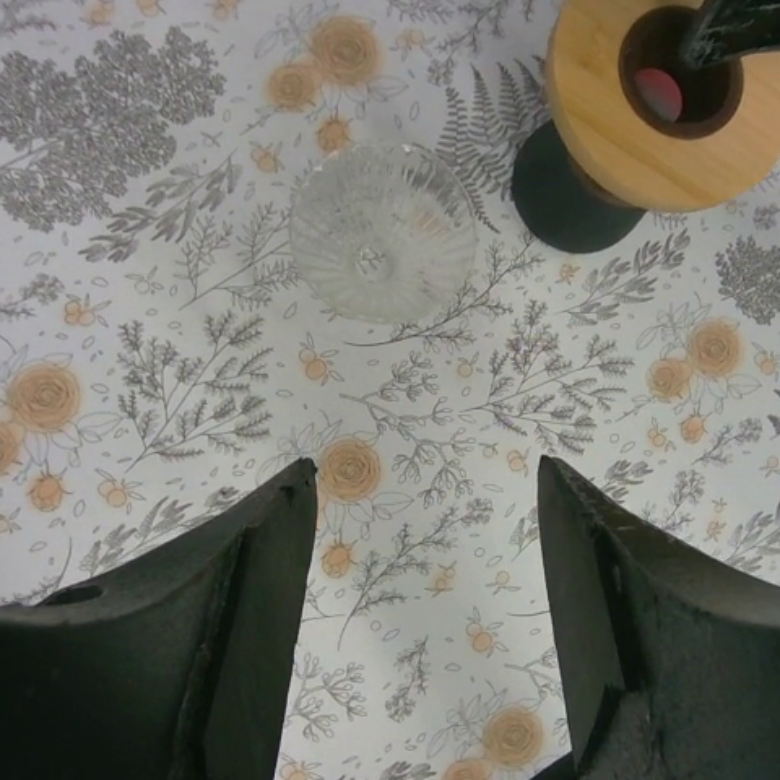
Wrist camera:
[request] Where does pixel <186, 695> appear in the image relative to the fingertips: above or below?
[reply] below
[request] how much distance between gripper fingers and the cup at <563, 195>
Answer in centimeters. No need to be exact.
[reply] approx. 27 centimeters
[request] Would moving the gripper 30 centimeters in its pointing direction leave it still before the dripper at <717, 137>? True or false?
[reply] false
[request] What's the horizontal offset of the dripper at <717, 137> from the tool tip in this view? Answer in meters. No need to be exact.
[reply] 0.13 meters right
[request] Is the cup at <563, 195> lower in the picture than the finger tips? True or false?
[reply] false
